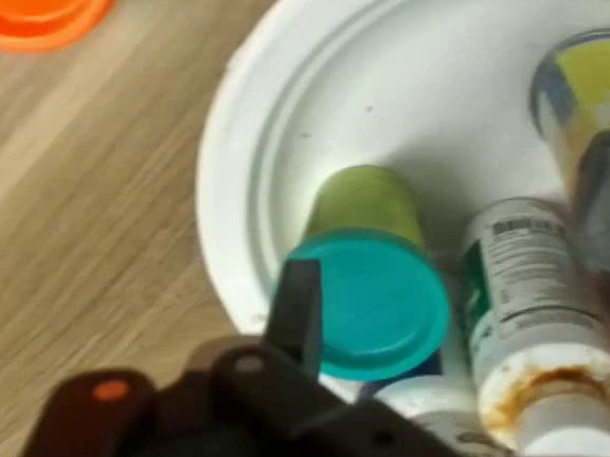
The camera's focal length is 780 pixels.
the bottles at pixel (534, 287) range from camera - 8.6 in.
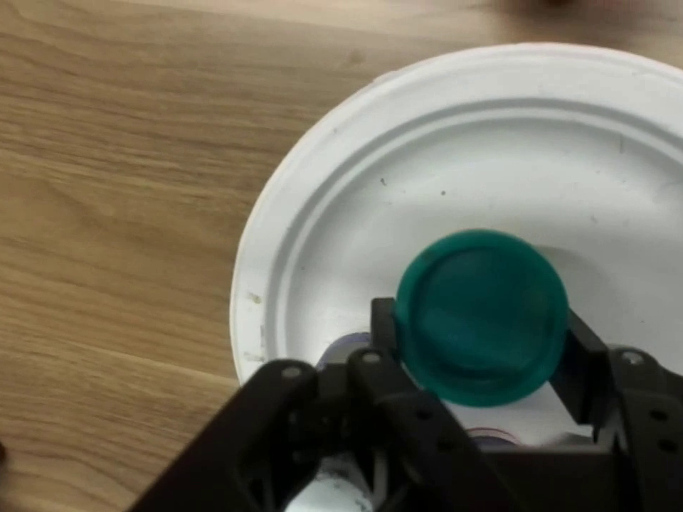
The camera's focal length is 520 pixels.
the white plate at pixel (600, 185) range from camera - 6.9 in.
